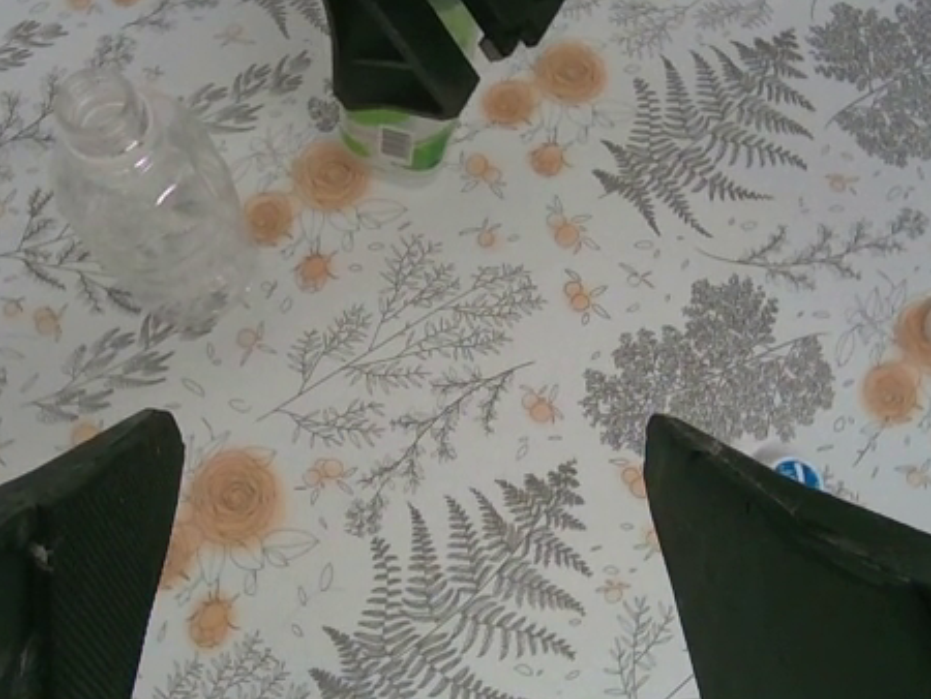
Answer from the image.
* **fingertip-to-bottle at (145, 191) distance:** 17.8 cm
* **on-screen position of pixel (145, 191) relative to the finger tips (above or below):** above
